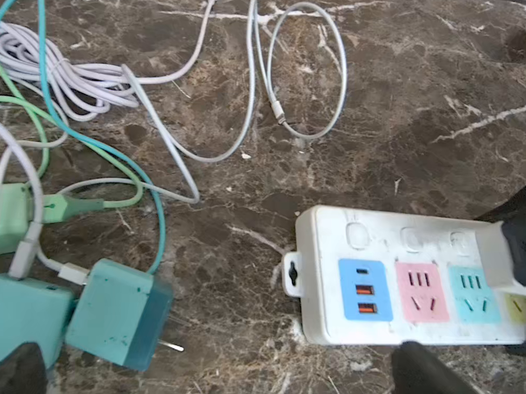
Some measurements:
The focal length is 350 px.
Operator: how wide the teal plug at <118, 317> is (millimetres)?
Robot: About 45 mm.
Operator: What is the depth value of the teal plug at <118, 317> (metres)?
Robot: About 0.180 m.
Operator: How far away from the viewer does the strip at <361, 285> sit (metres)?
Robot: About 0.216 m.
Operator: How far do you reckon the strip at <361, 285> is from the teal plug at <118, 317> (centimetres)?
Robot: About 14.3 cm.
